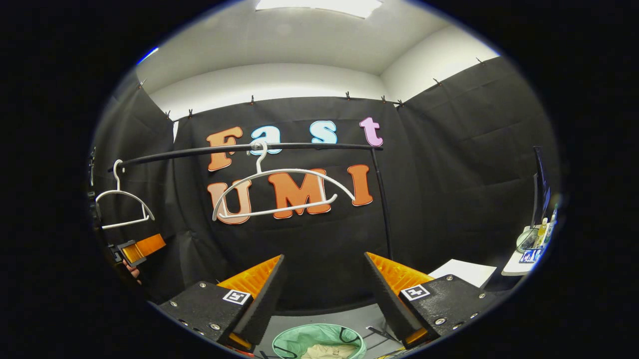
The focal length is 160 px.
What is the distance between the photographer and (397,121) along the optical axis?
4.440 feet

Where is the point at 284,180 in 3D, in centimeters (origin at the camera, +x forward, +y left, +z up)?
(102.4, 23.5, 1.9)

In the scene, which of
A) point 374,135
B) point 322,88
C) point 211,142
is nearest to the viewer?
point 211,142

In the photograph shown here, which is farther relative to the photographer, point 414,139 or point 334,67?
point 334,67

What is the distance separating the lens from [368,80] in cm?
211.9

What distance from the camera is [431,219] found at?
3.748ft

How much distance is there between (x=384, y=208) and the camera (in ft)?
1.815

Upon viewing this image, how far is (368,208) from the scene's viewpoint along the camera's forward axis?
3.622 feet

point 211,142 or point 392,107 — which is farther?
point 392,107

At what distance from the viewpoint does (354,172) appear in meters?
1.130

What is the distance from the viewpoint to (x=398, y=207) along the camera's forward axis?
3.834 ft

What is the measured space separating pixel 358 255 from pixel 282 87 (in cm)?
225.0

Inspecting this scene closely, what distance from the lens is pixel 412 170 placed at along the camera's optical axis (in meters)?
1.277

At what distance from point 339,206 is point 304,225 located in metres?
0.276

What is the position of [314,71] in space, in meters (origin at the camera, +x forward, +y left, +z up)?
(1.834, 0.096, 1.923)

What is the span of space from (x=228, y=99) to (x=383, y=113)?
1776 mm

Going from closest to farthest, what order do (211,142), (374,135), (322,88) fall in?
1. (211,142)
2. (374,135)
3. (322,88)

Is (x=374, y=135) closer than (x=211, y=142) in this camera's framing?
No

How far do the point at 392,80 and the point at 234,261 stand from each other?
11.019 ft

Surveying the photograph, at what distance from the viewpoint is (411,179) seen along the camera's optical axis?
49.35 inches

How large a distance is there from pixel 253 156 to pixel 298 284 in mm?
1078

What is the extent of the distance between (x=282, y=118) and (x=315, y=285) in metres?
1.433

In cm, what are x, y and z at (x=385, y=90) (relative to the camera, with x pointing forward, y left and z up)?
(219.1, -114.8, 186.2)
